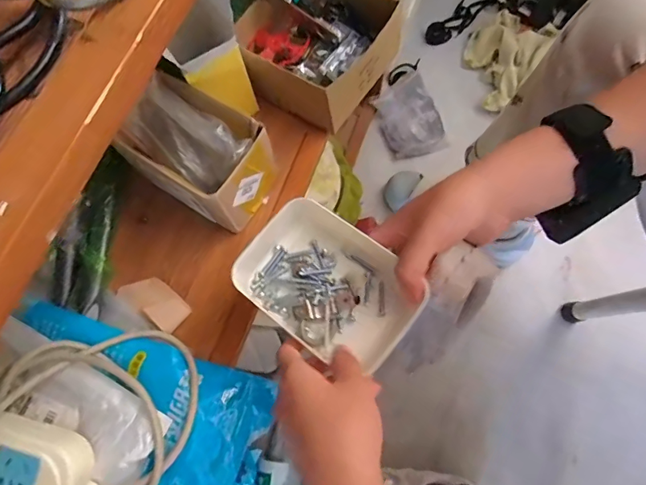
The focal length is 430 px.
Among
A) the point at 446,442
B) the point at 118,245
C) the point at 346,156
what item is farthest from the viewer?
the point at 346,156

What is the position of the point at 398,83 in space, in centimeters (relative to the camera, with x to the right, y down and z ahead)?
(15.0, -31.3, 85.8)

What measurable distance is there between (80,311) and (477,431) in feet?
2.027

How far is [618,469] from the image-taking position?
0.656 metres

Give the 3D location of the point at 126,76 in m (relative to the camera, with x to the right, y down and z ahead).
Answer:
(-0.065, -0.055, 0.144)

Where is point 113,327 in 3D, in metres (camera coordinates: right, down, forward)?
(-0.197, 0.080, 0.410)

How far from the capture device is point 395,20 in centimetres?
44.6

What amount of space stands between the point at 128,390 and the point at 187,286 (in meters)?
0.112

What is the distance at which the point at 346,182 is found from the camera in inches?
28.67

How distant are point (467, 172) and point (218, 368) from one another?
0.897 feet

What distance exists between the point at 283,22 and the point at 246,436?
0.435 metres

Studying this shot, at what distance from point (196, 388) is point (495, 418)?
536 mm

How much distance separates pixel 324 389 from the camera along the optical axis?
0.261 meters

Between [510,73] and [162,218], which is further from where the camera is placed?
[510,73]

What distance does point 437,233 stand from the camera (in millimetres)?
309

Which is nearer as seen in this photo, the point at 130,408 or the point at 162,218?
the point at 130,408

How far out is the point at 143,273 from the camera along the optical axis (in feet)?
1.437

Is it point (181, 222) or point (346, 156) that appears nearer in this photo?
point (181, 222)

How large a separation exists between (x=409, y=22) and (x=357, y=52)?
473 millimetres

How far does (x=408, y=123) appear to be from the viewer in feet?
2.753

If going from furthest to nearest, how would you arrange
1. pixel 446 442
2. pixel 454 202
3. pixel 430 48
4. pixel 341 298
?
pixel 430 48 → pixel 446 442 → pixel 341 298 → pixel 454 202

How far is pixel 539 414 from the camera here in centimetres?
70.1

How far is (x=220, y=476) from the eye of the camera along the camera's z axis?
369 millimetres
